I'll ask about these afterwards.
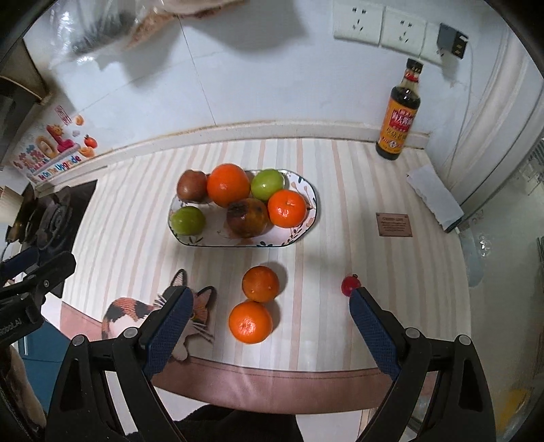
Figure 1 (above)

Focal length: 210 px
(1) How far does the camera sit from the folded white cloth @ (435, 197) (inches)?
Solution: 13.5 in
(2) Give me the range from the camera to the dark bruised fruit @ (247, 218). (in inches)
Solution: 11.9 in
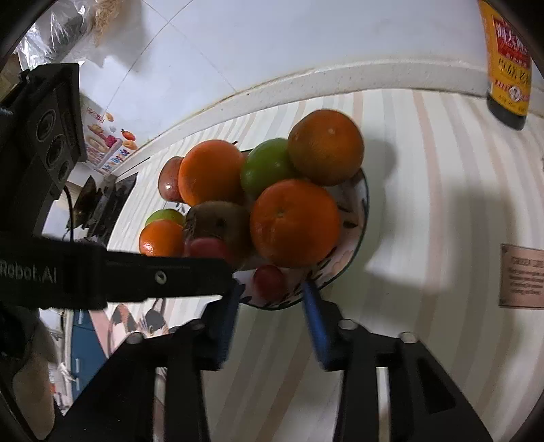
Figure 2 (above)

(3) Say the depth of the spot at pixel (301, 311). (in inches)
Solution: 6.1 in
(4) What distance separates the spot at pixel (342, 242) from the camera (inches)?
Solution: 5.5 in
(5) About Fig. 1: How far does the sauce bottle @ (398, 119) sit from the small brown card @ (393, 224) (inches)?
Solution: 8.2 in
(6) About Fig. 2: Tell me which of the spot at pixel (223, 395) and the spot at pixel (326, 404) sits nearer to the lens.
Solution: The spot at pixel (326, 404)
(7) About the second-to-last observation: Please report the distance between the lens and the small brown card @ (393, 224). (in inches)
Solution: 13.5 in
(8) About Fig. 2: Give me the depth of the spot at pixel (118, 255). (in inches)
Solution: 2.2 in
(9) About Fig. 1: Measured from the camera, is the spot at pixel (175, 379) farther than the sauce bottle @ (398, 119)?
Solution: No
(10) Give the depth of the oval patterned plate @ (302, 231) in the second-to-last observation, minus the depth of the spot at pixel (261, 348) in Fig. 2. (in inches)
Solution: 6.7 in
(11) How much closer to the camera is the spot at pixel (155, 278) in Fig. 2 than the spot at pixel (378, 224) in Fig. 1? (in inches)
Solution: 10.9 in
